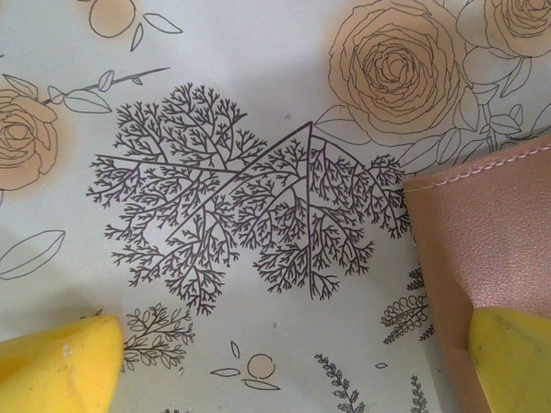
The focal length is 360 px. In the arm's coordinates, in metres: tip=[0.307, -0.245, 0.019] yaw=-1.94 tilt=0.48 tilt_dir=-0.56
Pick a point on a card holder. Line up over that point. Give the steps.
Card holder: pixel (495, 219)
Going straight down, the gripper lands at: (293, 323)
Offset right in the picture: about 0.050 m
Offset up in the picture: about 0.028 m
Picture right, in the arm's axes = (cos(yaw), sin(yaw)) = (cos(-1.94), sin(-1.94)) = (-0.361, -0.933)
Picture up, in the arm's axes = (-sin(yaw), cos(yaw)) = (0.933, -0.361)
Move = offset right * picture right + offset up * picture up = 0.050 * (-0.361, -0.933) + 0.028 * (0.933, -0.361) = (0.008, -0.057) m
Goal = tip + move = (0.307, -0.245) + (0.008, -0.057) = (0.315, -0.302) m
Length of the move = sqrt(0.008^2 + (-0.057)^2) = 0.058 m
Lined up before moving (within 0.02 m)? 0.058 >= 0.02, so no
